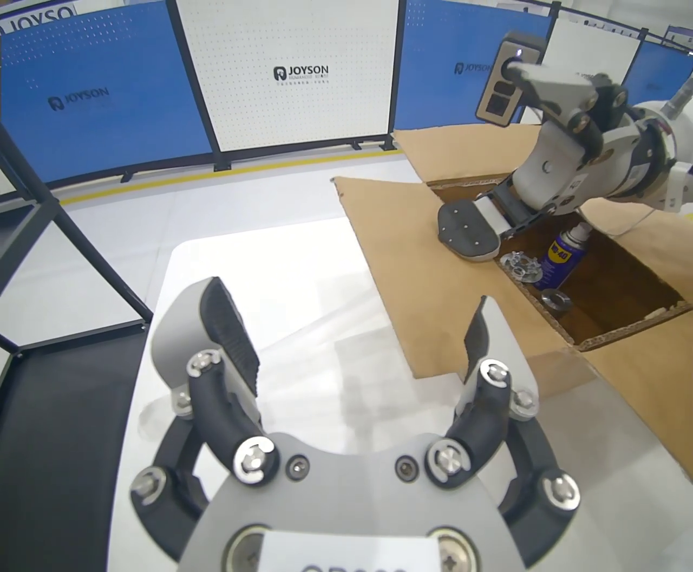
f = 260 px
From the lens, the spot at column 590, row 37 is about 85.1in away.
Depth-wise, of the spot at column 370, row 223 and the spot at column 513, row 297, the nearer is the spot at column 513, row 297.
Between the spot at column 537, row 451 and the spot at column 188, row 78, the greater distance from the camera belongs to the spot at column 188, row 78.
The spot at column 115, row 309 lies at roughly 46.1in from the camera.
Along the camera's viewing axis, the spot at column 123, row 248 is 57.5in out.
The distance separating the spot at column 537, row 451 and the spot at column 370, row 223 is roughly 7.8in.
